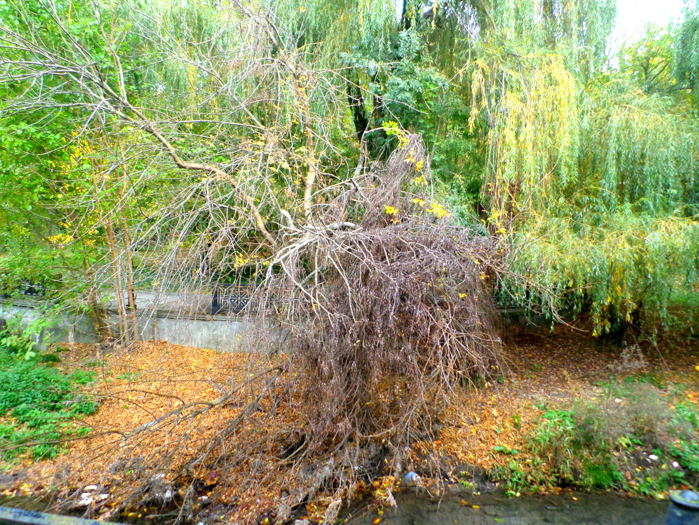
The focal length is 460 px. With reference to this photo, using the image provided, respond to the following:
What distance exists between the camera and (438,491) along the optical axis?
598cm

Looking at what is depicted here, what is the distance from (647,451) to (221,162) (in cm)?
786

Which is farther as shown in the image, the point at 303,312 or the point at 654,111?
the point at 654,111

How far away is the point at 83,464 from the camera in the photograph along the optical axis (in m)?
6.04

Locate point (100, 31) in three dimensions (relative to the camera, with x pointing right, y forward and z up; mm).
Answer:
(-4498, 8250, 4161)

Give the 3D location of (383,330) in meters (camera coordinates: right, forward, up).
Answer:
(0.39, 5.25, -0.78)

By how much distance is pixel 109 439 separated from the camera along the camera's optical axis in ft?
24.5

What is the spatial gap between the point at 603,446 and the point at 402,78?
689 centimetres

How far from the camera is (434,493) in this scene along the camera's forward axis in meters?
6.11

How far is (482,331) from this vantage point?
6324mm

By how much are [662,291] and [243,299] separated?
6.20 meters

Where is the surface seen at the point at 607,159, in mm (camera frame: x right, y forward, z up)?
(3929, 6969, 1568)

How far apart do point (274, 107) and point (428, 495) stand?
6.71 meters

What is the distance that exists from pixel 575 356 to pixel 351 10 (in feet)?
26.5

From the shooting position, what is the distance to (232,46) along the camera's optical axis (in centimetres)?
822

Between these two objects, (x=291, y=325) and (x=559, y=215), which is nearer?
(x=291, y=325)

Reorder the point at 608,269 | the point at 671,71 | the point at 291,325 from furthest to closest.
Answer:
the point at 671,71, the point at 608,269, the point at 291,325

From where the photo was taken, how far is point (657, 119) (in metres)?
6.88

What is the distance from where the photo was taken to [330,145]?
24.5ft

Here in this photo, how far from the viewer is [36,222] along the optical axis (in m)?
9.06

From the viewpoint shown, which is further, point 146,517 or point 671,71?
point 671,71

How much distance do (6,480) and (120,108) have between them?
5817mm

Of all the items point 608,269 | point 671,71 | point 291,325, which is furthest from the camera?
point 671,71
